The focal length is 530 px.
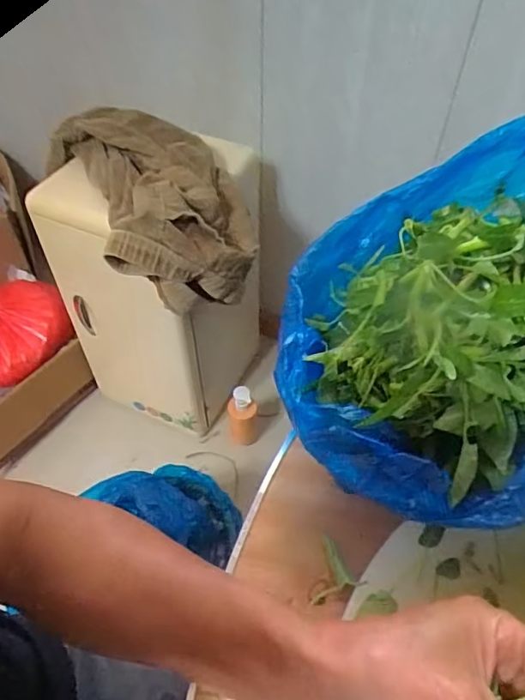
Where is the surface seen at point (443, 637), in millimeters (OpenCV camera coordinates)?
(88, 140, 259)

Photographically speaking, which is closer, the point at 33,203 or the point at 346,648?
the point at 346,648

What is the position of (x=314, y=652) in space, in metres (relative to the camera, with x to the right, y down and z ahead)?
(0.026, 0.150, 0.263)

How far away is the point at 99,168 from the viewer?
2.862 feet

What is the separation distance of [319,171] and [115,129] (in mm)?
541

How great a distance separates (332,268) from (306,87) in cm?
66.9

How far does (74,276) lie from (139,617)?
764 millimetres

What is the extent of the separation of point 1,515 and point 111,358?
32.27 inches

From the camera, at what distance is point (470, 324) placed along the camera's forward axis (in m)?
0.357

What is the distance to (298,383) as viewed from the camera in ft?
1.353

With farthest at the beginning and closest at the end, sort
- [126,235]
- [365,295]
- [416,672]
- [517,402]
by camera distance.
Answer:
[126,235], [365,295], [517,402], [416,672]

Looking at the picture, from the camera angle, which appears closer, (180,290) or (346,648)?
(346,648)

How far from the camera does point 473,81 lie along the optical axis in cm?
84.0

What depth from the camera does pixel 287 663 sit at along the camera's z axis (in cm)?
26.8

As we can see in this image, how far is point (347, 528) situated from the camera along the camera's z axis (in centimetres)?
41.2

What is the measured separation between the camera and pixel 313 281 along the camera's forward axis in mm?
471

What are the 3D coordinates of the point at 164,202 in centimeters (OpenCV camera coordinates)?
(-14.3, -21.4, 77.4)

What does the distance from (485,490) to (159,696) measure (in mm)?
327

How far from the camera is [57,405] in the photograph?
47.91 inches

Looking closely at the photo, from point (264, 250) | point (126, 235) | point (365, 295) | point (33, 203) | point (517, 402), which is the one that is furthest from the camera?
point (264, 250)

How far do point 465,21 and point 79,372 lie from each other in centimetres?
100.3

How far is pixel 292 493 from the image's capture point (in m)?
0.443
